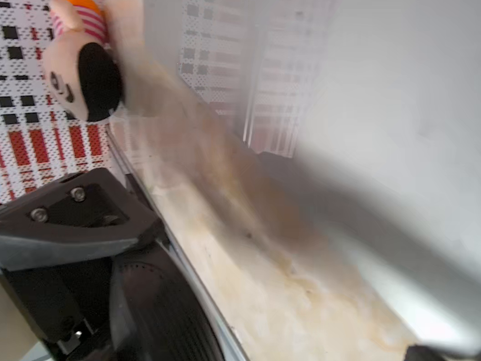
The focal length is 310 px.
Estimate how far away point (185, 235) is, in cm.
33.3
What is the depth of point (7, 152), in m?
0.61
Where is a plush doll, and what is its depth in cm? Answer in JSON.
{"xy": [83, 75], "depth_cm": 40.8}
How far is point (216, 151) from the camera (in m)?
0.23
